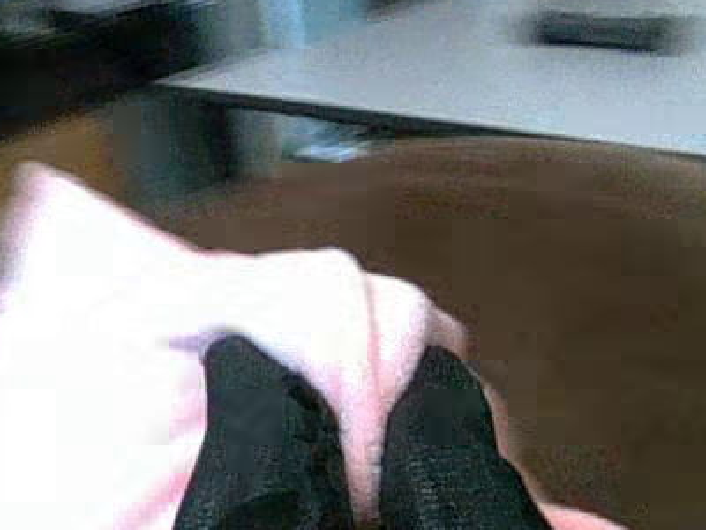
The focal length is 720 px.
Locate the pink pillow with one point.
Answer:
(73,408)

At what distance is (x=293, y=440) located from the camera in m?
0.066

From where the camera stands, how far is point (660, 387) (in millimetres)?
460

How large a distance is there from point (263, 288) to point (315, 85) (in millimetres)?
830

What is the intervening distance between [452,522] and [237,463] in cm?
2.0

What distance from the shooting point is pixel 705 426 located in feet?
1.434

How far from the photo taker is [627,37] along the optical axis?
867mm

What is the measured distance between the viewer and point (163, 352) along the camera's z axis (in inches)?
4.57

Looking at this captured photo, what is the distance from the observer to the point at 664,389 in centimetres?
45.8

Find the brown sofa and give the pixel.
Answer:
[636, 287]

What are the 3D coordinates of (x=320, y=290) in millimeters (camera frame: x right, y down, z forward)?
(-4, 3, 87)

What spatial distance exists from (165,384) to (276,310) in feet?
0.107

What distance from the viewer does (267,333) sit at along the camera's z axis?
0.088 metres

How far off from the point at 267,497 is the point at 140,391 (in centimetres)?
6.0

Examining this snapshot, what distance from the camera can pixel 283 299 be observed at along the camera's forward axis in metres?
0.090

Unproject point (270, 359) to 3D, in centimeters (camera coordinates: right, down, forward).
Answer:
(-0.9, 1.1, 8.1)
